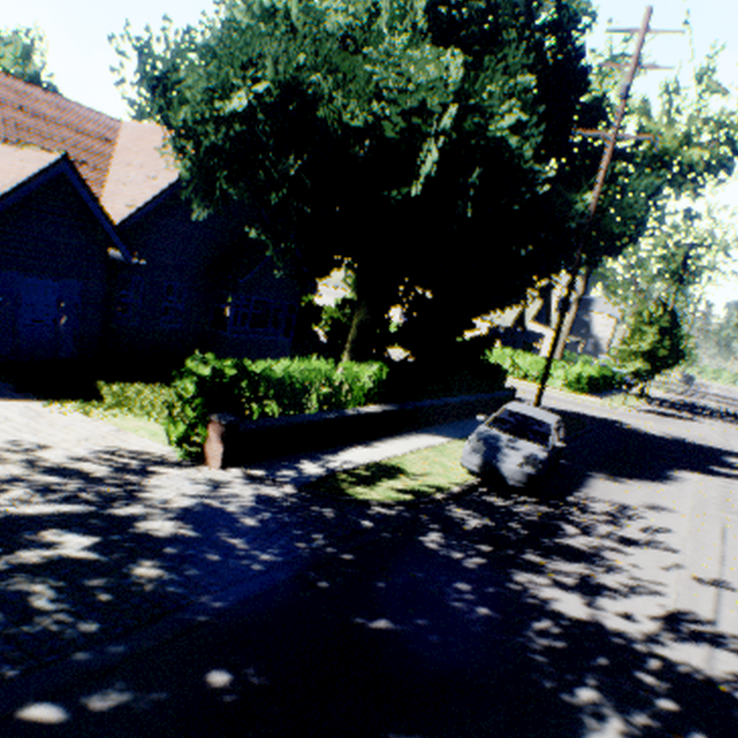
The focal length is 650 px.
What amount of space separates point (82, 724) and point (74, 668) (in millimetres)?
756

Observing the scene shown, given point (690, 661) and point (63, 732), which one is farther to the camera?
point (690, 661)

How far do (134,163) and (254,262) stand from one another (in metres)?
5.06

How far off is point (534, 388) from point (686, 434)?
31.6ft

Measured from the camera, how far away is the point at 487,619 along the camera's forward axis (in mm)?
7905

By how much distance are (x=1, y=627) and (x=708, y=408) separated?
207 ft

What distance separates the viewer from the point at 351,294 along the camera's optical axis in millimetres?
30981

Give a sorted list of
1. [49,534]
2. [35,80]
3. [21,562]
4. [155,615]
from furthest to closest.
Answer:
[35,80]
[49,534]
[21,562]
[155,615]

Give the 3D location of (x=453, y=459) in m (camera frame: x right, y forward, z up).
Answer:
(2.13, 16.32, -2.38)

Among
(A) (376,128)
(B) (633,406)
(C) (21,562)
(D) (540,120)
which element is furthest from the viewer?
(B) (633,406)

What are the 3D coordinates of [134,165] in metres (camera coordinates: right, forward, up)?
(-8.02, 23.66, 6.70)

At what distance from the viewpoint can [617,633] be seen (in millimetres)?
8283

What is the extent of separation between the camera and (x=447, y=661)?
6673 millimetres

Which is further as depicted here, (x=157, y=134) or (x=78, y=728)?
(x=157, y=134)

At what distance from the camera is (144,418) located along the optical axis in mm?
14378

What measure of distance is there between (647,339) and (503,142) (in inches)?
1110

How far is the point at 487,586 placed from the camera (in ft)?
29.3

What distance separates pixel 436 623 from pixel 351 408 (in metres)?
8.99

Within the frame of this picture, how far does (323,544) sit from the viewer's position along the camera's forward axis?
9.21 m

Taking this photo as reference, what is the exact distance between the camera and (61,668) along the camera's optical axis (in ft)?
17.3

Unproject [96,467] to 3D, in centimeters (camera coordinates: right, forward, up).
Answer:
(-453, 1061, -169)

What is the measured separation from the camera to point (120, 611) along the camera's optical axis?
6.32 meters

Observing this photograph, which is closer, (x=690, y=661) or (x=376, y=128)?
(x=690, y=661)
